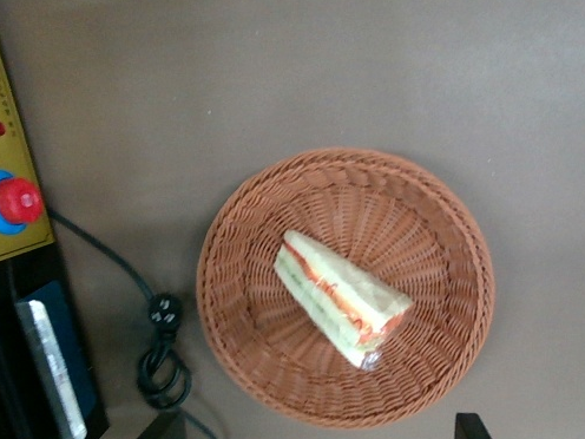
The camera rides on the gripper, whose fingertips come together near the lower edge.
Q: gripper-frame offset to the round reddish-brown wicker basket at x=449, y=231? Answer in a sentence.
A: Move the gripper 10.6 cm to the right, 4.3 cm up and 30.5 cm forward.
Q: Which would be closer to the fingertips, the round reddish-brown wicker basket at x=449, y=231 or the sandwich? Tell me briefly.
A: My pick is the sandwich.
